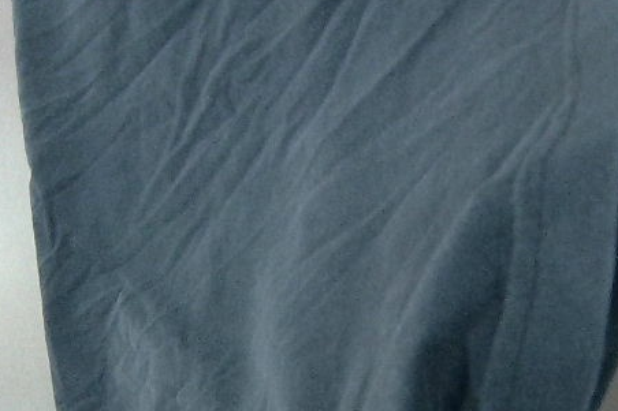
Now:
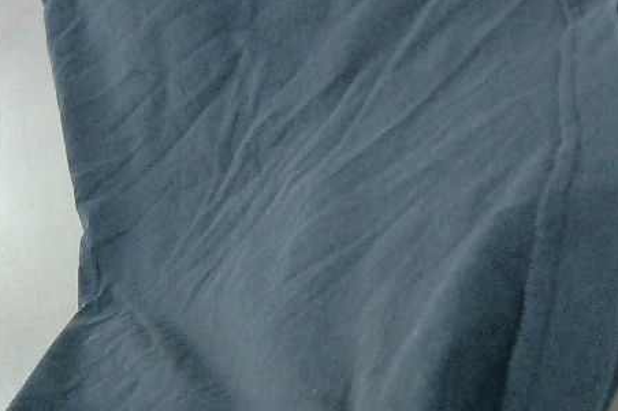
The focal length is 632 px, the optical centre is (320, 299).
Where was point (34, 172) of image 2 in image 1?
[13, 210]
